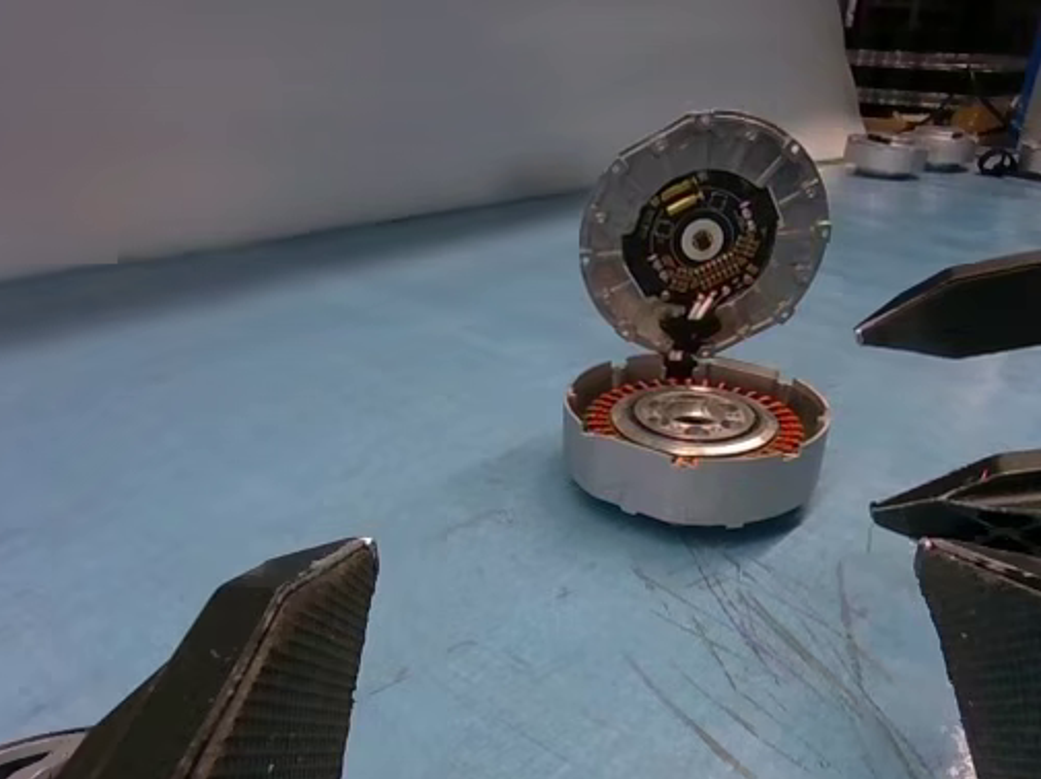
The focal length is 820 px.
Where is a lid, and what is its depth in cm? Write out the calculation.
Location: (706, 231)
Endpoints: (588, 286), (820, 178)
Span in the image = √((820 − 588)² + (286 − 178)²) = 256 px
True span ≈ 9.1 cm
Distance = focal length × true span ÷ span in the image = 820 × 9.1 ÷ 256 = 29.1 cm
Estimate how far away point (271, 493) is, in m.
0.310
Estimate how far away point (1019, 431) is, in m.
0.371
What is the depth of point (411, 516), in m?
0.295
